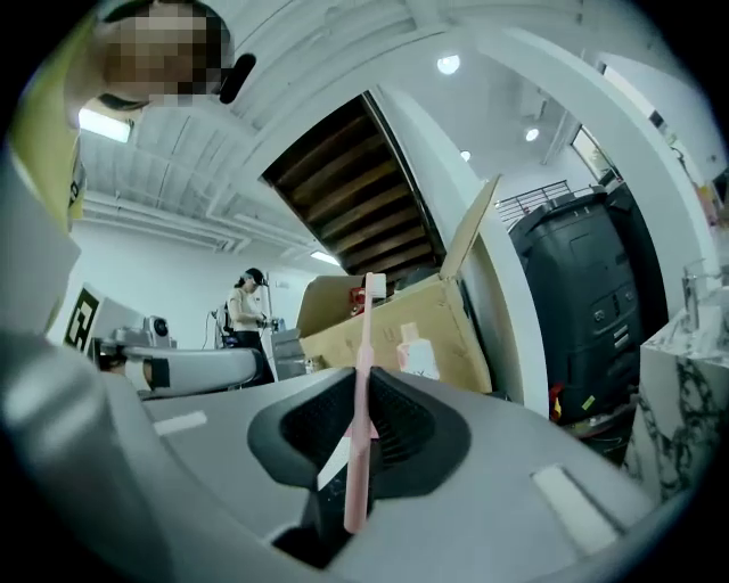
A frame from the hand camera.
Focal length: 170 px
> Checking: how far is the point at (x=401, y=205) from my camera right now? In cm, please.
180.8 cm.
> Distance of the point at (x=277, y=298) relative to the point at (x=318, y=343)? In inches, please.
104.0 in.
